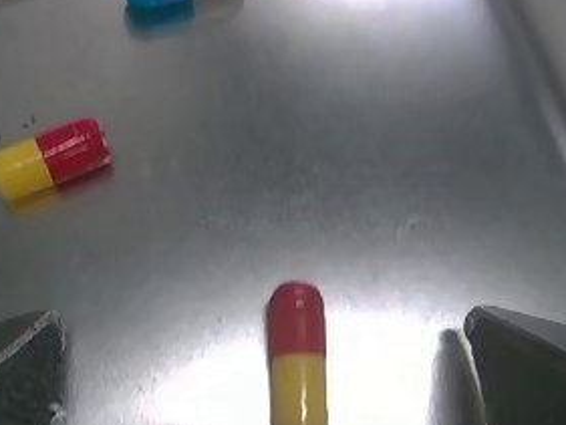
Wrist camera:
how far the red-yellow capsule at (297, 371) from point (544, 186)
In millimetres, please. It's about 46 mm.
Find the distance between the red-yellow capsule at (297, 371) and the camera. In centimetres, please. Roughly 10.2 cm from the viewpoint.
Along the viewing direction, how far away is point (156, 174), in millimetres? 116 mm.
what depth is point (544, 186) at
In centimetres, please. Its depth is about 11.8 cm.
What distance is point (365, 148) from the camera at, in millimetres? The camera is 119 mm from point (365, 148).
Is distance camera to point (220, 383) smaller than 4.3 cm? Nope.
